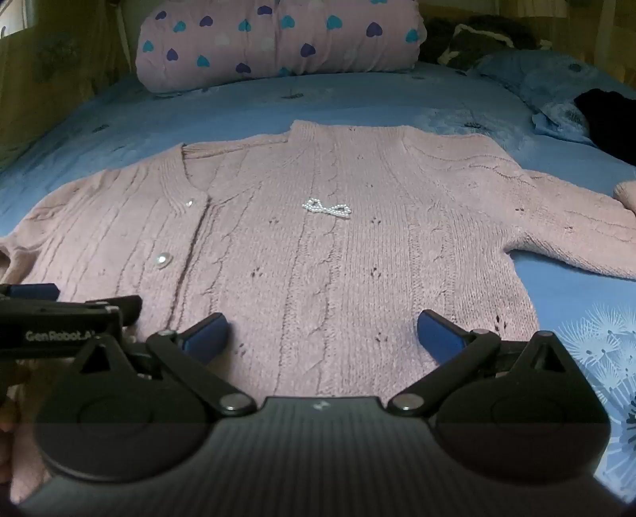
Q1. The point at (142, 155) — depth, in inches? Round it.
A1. approx. 15 inches

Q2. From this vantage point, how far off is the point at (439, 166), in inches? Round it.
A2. approx. 10 inches

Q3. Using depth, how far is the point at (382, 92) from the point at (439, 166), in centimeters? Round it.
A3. approx. 38 centimeters

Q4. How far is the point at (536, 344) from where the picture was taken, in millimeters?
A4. approx. 67 millimeters

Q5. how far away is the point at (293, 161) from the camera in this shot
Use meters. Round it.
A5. approx. 0.29 meters

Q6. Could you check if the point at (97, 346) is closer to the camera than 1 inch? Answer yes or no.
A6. no

